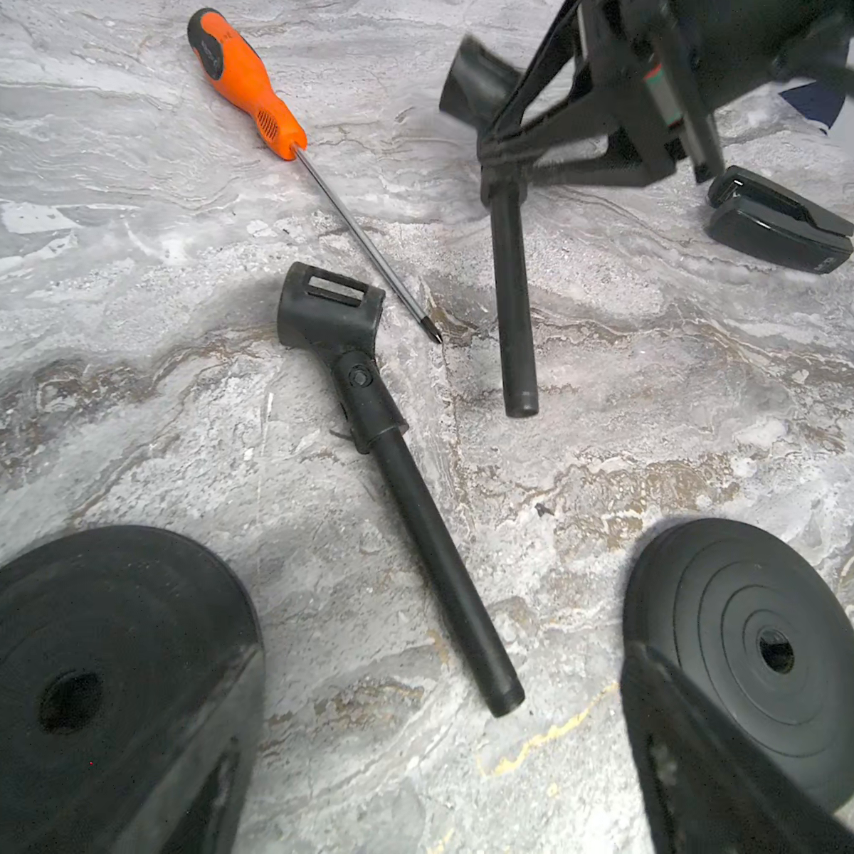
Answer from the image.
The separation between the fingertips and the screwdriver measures 33.4 cm.
